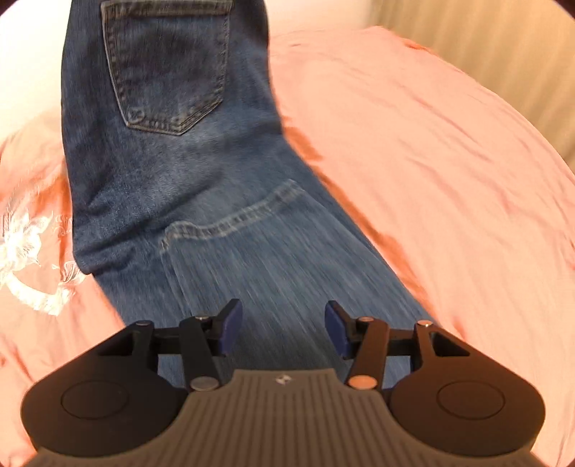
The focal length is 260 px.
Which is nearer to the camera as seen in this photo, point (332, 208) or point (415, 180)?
point (332, 208)

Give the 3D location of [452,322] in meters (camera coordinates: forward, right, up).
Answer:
(0.209, 0.160, -0.079)

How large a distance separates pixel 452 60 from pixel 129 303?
152.9 centimetres

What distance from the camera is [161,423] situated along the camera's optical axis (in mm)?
40

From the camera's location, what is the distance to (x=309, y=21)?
3.221 feet

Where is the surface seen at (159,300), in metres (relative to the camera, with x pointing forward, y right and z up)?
(0.179, -0.093, -0.045)

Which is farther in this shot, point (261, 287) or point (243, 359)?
point (261, 287)

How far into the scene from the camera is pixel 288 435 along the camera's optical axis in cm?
4.0

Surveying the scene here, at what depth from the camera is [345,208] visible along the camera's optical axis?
0.261 m

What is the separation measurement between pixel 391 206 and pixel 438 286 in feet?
0.324

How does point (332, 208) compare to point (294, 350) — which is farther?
point (332, 208)

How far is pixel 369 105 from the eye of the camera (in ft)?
1.225

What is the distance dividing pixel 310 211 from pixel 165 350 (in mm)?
184

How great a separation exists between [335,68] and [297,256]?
41.7cm

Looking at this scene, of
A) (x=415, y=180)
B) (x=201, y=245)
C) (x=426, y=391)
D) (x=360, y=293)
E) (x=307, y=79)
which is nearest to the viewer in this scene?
(x=426, y=391)

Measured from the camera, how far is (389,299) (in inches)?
7.25

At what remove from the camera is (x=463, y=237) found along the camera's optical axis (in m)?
0.260

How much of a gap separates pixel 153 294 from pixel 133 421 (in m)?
0.160

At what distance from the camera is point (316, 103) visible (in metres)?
0.358

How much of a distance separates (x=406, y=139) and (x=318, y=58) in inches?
10.68

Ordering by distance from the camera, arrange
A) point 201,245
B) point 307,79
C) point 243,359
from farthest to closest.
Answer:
point 307,79 > point 201,245 > point 243,359

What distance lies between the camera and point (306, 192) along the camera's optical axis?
253mm

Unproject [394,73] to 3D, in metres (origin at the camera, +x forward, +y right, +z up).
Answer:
(0.464, 0.240, 0.364)
